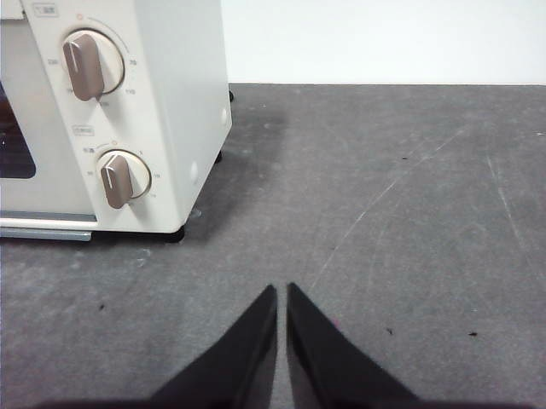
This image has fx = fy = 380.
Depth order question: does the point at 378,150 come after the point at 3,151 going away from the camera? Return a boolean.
True

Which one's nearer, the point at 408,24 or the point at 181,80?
The point at 181,80.

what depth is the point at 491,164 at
430 millimetres.

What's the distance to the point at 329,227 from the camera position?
338 millimetres.

